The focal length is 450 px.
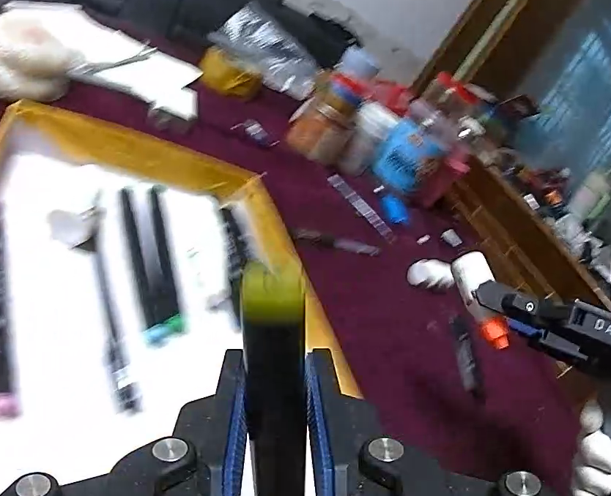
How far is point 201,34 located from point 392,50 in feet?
3.106

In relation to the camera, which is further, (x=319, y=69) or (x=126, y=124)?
(x=319, y=69)

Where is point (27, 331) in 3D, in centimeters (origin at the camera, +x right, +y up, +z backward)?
(-14.6, -4.4, -20.3)

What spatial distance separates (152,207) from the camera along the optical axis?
0.344m

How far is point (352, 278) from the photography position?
0.468 metres

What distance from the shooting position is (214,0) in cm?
140.3

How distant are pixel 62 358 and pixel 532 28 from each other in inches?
75.81

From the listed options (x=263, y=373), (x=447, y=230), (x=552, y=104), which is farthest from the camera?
(x=552, y=104)

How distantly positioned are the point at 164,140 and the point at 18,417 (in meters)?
0.346

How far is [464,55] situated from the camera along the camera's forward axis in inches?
69.41

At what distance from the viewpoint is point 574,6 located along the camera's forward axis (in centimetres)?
140.9

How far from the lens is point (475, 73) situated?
63.77 inches

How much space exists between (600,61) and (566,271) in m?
0.877

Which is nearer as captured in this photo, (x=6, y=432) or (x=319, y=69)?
(x=6, y=432)

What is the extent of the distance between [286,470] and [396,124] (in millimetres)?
682

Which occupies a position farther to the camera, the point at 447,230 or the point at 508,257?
the point at 508,257

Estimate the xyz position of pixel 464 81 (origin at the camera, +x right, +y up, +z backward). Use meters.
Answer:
(0.648, 0.666, -1.654)

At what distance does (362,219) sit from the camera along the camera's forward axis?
0.604 metres

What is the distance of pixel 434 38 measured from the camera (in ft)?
6.326

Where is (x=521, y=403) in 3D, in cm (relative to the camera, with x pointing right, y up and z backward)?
(26.6, -18.9, -48.5)

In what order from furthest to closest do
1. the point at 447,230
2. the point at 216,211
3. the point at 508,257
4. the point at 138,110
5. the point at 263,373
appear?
the point at 508,257 > the point at 447,230 > the point at 138,110 > the point at 216,211 > the point at 263,373

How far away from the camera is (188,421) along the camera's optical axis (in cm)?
8.6

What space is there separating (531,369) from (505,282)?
2.435 ft
